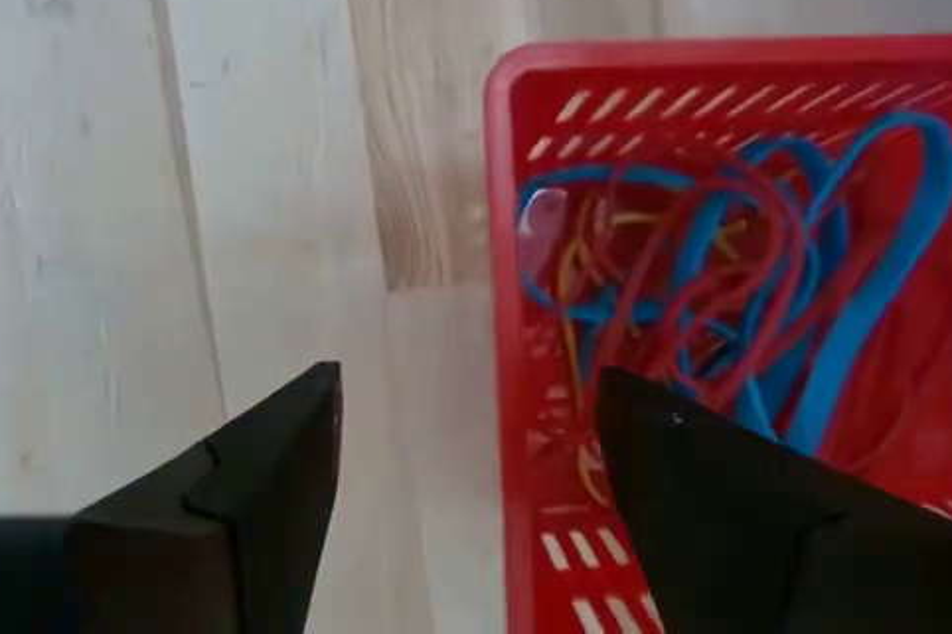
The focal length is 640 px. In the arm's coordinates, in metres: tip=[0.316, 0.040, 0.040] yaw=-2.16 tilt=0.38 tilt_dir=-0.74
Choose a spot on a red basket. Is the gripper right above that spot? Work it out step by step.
Red basket: at (615, 99)
Where the gripper would land: (441, 356)
Error right in the picture ≈ 0.029 m
Error up in the picture ≈ 0.054 m
Picture right, in the arm's axes = (cos(yaw), sin(yaw)) = (cos(-2.16), sin(-2.16)) = (-0.556, -0.831)
Picture up, in the arm's axes = (-sin(yaw), cos(yaw)) = (0.831, -0.556)
Move = error right × picture right + error up × picture up = 0.029 × (-0.556, -0.831) + 0.054 × (0.831, -0.556) = (0.029, -0.054) m
New position = tip + move = (0.316, 0.040) + (0.029, -0.054) = (0.345, -0.014) m
Length of the move = √(0.029² + (-0.054)²) = 0.061 m
Lined up (within 0.02 m)? 0.061 ≥ 0.02, so no
